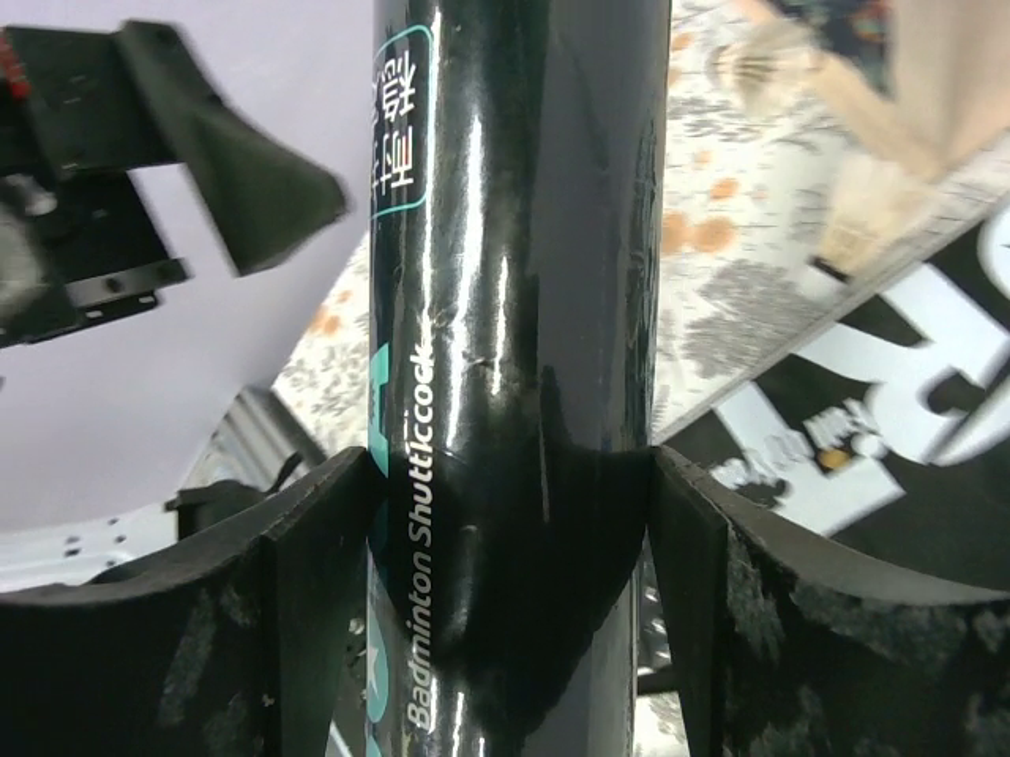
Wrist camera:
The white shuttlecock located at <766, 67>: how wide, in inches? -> 2.8 in
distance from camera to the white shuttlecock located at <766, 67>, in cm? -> 47.8 cm
